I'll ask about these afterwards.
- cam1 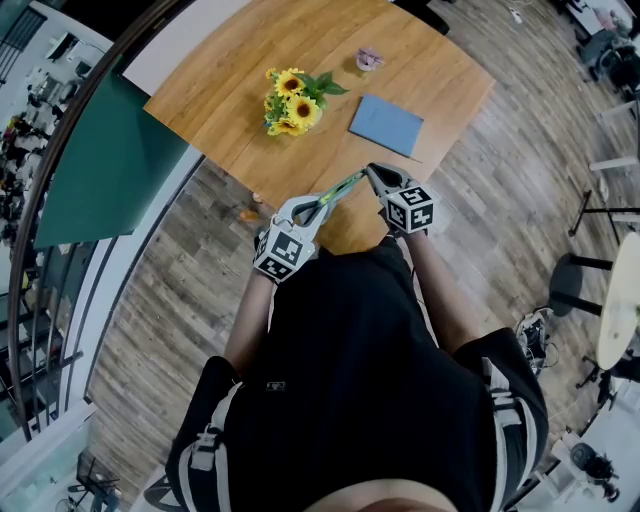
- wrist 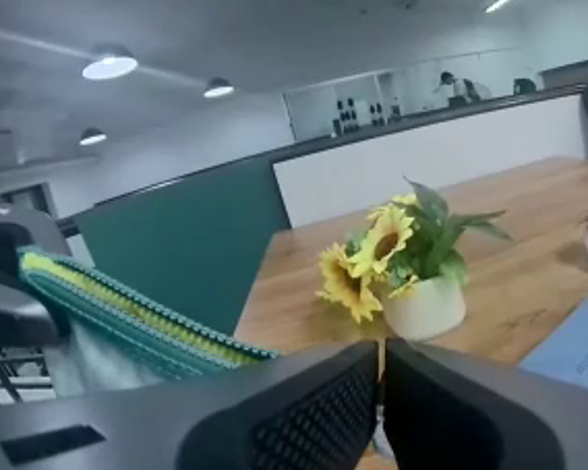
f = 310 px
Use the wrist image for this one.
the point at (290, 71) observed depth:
4.40 meters.
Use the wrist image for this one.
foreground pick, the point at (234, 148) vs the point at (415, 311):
The point at (415, 311).
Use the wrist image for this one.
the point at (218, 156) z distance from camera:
4.98 meters.
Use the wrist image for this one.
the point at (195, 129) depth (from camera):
4.81 meters.
